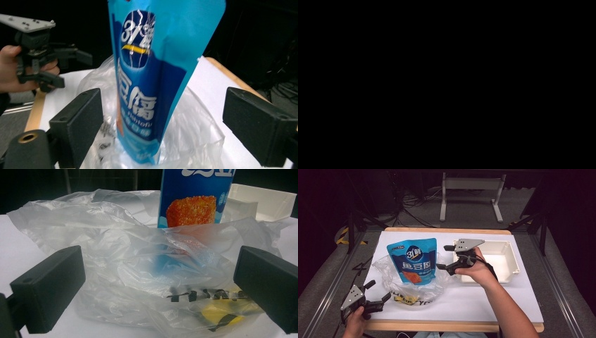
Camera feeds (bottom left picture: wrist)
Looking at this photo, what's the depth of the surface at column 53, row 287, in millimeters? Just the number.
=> 54
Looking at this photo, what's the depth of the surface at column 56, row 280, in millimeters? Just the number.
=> 55
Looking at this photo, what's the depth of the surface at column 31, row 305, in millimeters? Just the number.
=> 47
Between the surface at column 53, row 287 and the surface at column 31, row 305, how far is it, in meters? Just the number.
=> 0.008
